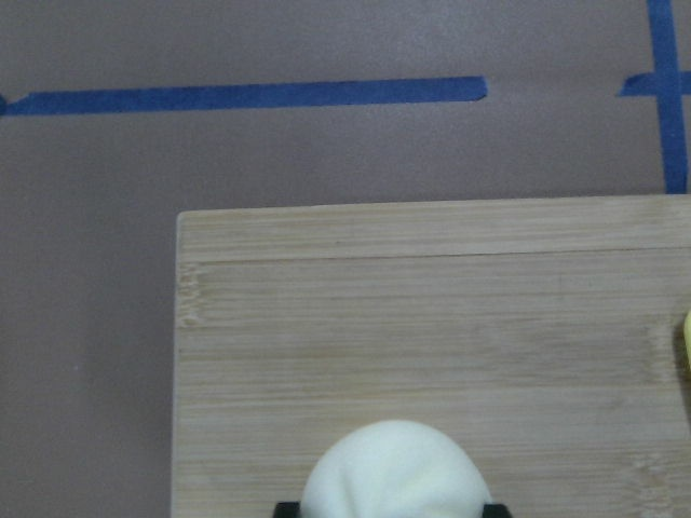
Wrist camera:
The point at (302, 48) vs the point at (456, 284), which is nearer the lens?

point at (456, 284)

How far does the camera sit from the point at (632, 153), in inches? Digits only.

7.6

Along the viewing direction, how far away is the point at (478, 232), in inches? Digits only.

6.9

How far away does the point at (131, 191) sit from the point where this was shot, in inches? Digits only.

7.7

